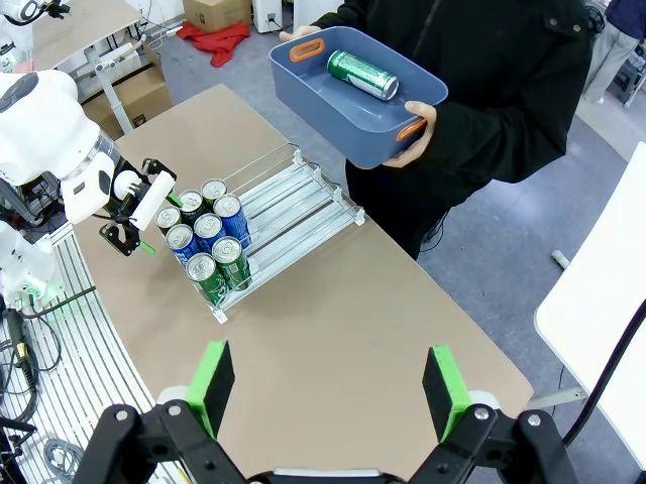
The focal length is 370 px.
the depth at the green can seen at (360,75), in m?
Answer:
around 0.605 m
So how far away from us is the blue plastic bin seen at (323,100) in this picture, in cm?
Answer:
around 51.7 cm
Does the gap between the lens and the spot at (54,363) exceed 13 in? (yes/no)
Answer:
yes
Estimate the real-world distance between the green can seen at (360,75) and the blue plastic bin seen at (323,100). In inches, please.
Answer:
around 5.7 in
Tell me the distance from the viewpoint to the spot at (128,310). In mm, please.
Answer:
around 689 mm
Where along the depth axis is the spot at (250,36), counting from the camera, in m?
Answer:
around 2.638 m
